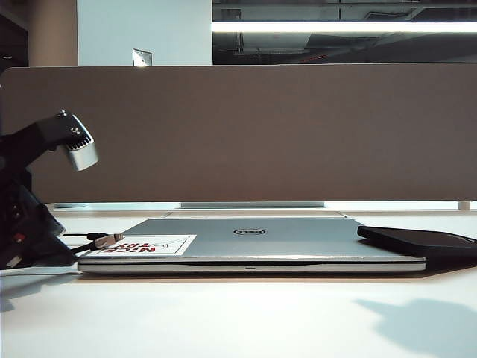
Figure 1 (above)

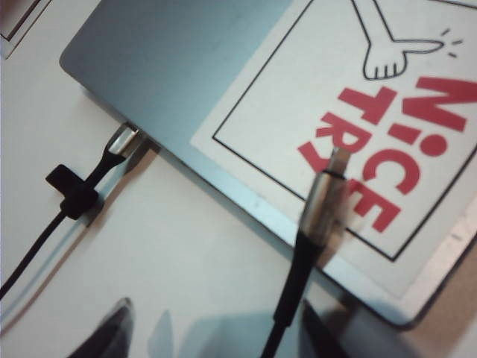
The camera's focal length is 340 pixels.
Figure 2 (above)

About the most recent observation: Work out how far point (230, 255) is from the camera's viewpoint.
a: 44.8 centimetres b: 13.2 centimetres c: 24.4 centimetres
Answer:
b
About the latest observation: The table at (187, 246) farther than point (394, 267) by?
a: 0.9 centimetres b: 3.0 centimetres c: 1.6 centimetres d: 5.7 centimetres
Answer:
d
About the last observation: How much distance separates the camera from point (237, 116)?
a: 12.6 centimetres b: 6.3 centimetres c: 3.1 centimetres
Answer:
a
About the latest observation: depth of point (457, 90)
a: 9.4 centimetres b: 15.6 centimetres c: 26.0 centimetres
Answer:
a
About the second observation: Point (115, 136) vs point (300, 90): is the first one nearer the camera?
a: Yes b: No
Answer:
b
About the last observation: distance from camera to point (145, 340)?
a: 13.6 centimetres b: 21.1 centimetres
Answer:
a
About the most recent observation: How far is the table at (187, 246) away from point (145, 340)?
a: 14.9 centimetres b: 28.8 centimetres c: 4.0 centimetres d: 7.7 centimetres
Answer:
c
